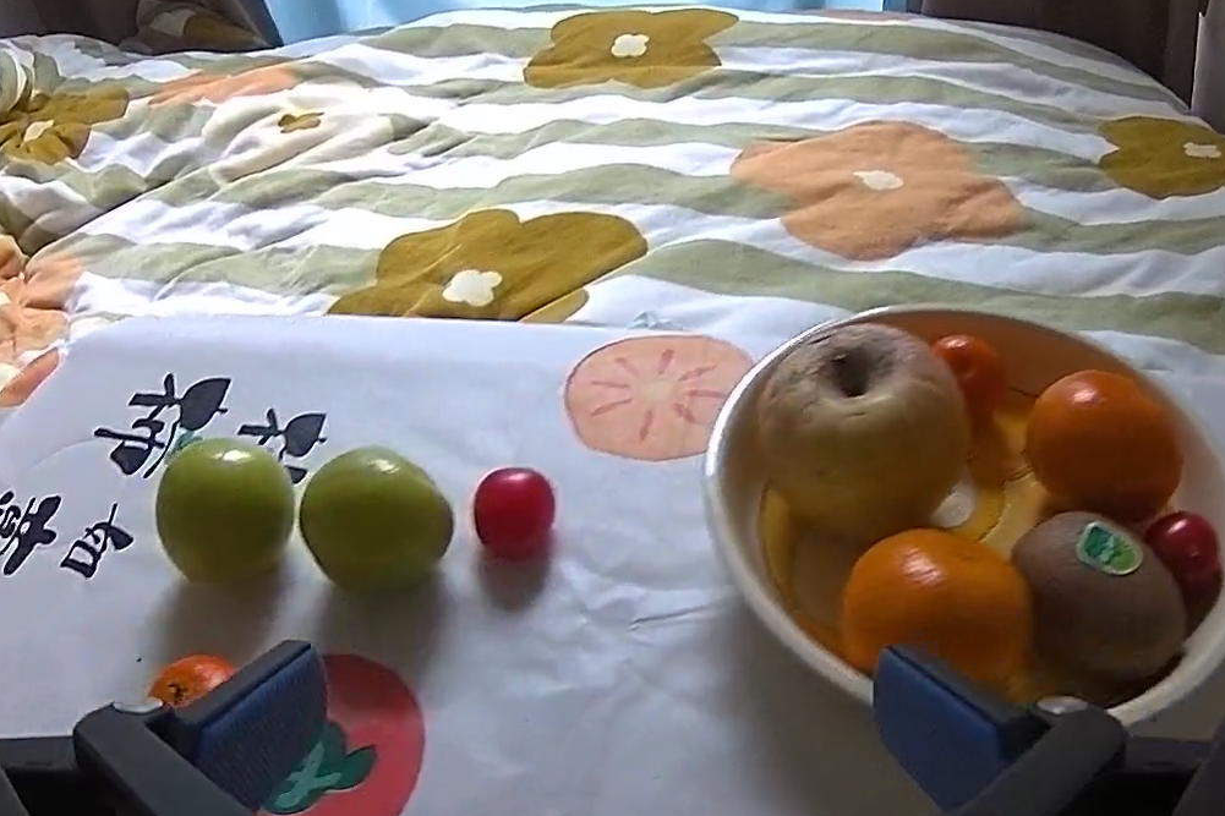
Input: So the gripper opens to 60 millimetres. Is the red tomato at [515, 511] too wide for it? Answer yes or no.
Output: no
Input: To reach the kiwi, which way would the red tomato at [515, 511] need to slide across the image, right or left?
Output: right
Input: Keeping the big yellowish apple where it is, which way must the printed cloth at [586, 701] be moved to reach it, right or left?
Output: right
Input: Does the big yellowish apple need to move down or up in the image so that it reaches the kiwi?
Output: down
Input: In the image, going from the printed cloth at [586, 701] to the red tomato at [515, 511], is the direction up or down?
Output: up
